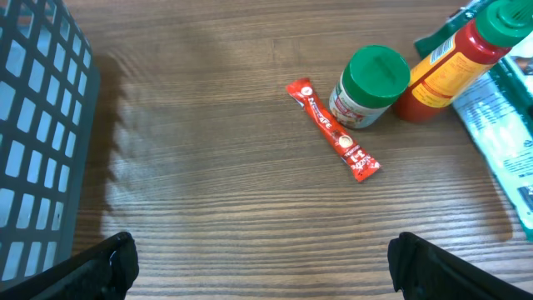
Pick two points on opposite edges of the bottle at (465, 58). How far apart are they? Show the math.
Physical span ≈ 4.6 cm
Edges: (449, 39), (480, 75)
Span in the image = √((480 - 449)² + (75 - 39)²) = 48 px
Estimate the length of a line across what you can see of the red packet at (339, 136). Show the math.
Physical span ≈ 15.3 cm
Edges: (294, 82), (370, 174)
Span in the image = √((370 - 294)² + (174 - 82)²) = 119 px
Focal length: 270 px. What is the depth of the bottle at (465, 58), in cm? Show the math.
Distance from the camera = focal length · physical span / span in the image = 270 · 4.6 / 48 = 25.9 cm
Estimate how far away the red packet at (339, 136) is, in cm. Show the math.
Distance from the camera = focal length · physical span / span in the image = 270 · 15.3 / 119 = 34.7 cm
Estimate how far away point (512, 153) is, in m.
0.306
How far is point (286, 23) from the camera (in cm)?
40.3
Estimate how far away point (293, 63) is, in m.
0.381
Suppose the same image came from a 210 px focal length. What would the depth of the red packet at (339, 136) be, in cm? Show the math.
Distance from the camera = focal length · physical span / span in the image = 210 · 15.3 / 119 = 27.0 cm
